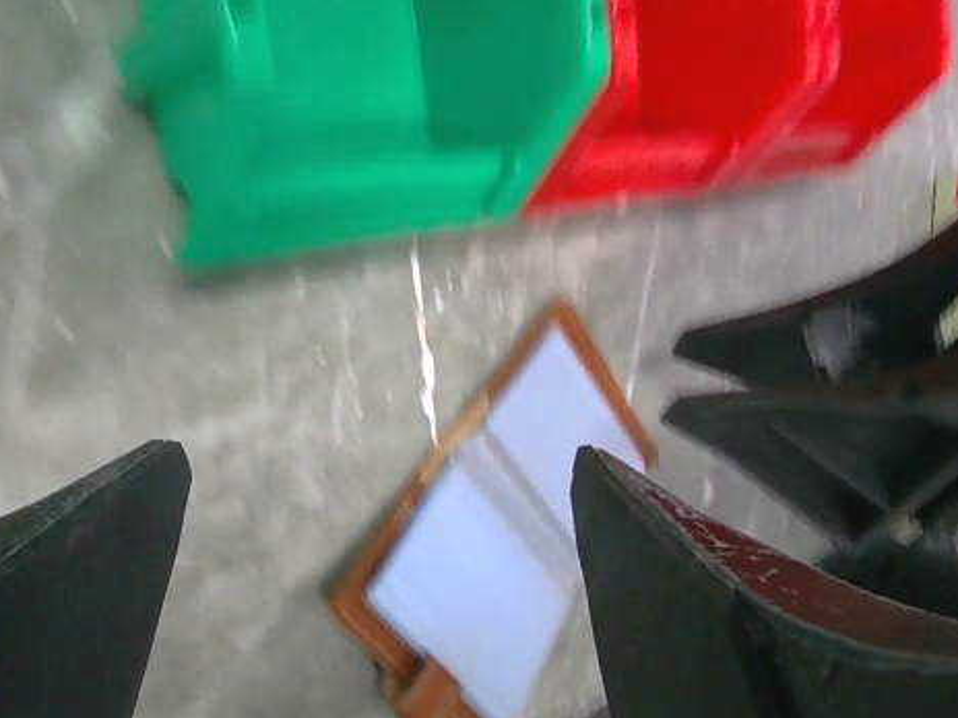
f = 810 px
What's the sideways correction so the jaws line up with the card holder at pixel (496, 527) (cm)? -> For the card holder at pixel (496, 527): 3.2 cm right.
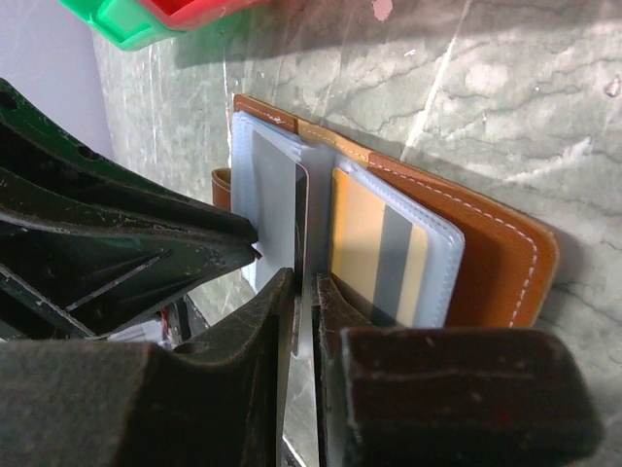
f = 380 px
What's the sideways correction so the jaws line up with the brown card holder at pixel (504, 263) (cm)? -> For the brown card holder at pixel (504, 263): 4.6 cm right.
